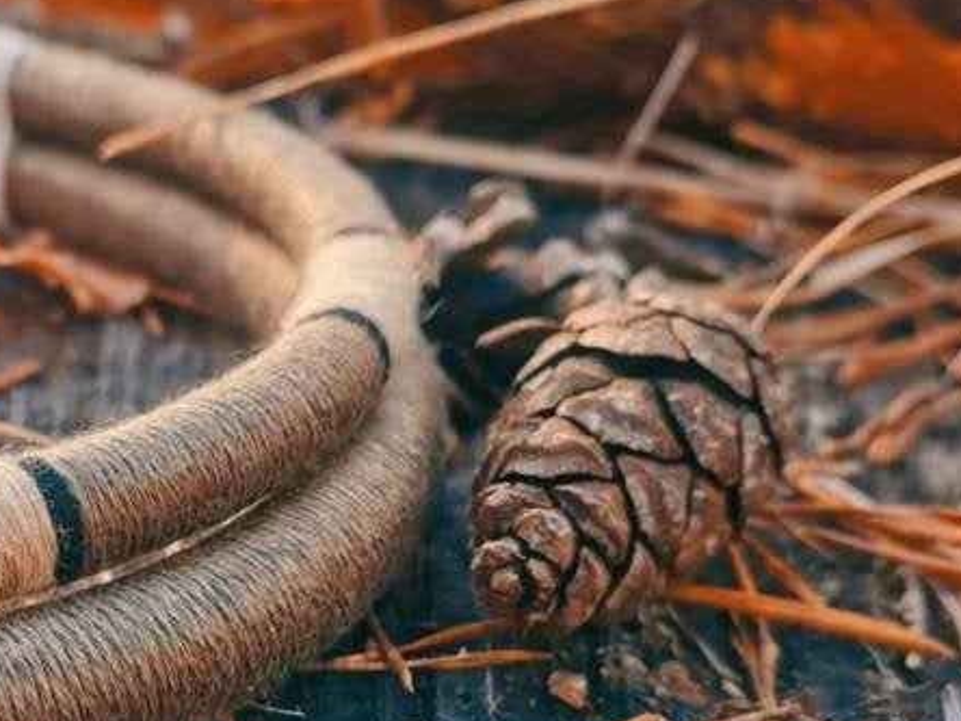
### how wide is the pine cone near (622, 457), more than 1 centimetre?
yes

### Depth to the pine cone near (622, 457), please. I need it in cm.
~23.7 centimetres

